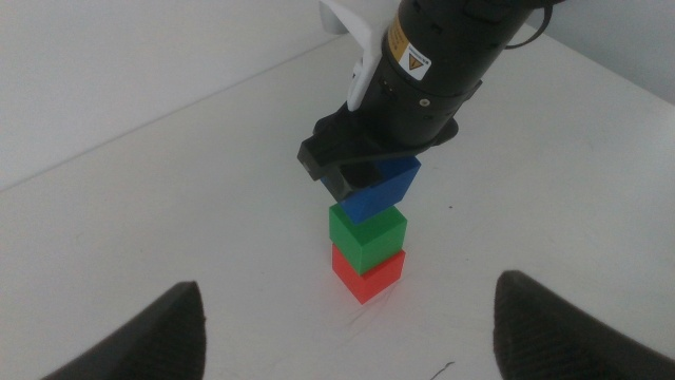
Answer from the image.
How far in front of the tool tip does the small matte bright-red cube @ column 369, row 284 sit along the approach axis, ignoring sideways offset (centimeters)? 28.6 cm
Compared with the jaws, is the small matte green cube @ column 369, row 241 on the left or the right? right
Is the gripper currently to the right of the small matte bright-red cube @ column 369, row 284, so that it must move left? no
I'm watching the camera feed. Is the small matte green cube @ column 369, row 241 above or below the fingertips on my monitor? above
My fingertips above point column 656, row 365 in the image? yes
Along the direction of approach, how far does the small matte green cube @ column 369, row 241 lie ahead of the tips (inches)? 9.9 in
